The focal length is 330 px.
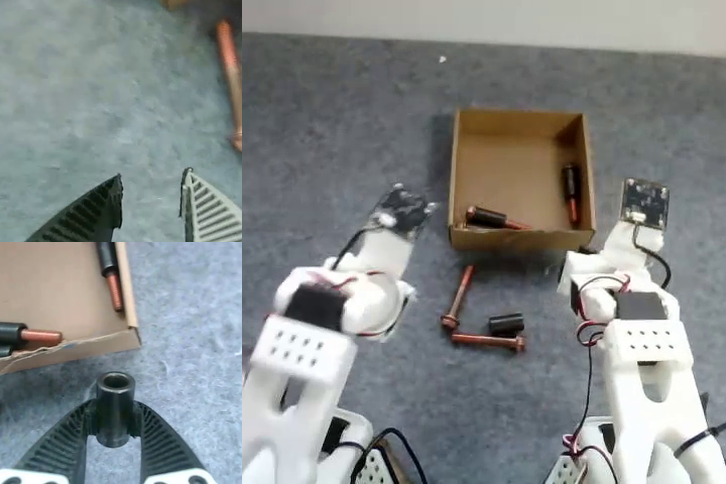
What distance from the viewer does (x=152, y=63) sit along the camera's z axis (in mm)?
197

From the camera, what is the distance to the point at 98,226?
0.336 feet

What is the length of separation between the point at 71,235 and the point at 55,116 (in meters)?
0.120

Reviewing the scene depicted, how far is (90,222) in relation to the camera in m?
0.102

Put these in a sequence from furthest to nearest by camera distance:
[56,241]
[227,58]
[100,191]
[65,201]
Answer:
[65,201] > [227,58] > [100,191] > [56,241]

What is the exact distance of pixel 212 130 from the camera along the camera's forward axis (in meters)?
0.188

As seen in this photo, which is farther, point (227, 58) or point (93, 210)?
point (227, 58)

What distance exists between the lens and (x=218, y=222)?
0.095 m

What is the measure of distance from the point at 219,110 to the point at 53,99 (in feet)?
0.335

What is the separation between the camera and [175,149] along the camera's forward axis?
19.1 centimetres

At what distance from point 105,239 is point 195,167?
0.094 metres

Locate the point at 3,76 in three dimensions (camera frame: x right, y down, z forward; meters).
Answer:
(-0.075, -0.028, 0.217)

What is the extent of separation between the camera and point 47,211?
0.675 feet

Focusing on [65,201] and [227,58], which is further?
[65,201]

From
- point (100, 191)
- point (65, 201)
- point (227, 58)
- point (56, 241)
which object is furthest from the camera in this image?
point (65, 201)

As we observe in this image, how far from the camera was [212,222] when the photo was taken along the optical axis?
0.096m

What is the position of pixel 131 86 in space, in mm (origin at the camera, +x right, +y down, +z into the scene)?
(6, -21, 199)

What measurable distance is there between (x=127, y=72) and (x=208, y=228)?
0.125 m

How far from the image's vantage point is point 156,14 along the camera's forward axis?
0.651 feet

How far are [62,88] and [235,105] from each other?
0.105m

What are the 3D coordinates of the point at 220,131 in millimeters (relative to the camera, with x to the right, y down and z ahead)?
(58, 6, 187)
